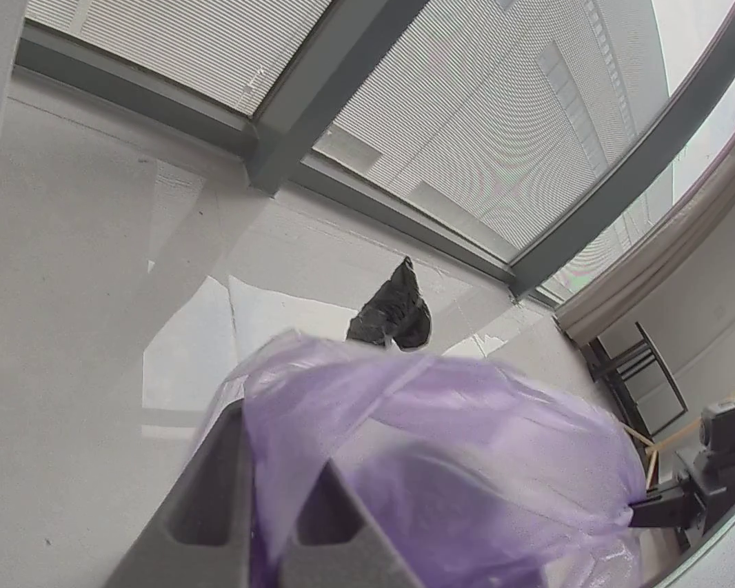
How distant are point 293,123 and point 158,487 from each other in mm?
586

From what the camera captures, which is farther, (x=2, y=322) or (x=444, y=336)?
(x=444, y=336)

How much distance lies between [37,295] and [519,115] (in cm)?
118.6

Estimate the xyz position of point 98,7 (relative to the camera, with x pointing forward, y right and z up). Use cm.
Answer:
(36.2, -43.3, 48.7)

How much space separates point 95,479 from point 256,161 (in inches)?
23.62

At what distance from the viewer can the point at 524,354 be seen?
1330 mm

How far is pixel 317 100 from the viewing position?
566 mm

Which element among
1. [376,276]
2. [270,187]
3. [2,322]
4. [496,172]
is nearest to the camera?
[2,322]

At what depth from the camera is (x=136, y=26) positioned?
425 mm

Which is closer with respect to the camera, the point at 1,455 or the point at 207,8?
the point at 1,455

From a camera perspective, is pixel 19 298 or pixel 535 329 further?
pixel 535 329

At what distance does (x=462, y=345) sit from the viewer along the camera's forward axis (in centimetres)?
94.1

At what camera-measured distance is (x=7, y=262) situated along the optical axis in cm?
24.2

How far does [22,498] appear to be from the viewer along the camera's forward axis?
18.1 centimetres

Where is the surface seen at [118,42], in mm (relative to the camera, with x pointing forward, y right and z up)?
(431, -428, 451)

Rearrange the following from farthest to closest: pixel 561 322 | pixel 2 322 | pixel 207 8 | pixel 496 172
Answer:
1. pixel 561 322
2. pixel 496 172
3. pixel 207 8
4. pixel 2 322

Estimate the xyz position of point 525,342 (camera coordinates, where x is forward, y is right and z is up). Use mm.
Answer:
(1420, 611, -196)

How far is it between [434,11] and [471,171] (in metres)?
0.53

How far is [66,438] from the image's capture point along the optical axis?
232 mm

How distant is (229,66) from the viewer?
1.880 feet

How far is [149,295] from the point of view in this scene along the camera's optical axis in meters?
0.37

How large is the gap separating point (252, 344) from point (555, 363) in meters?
1.55

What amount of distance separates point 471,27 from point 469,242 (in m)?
0.82
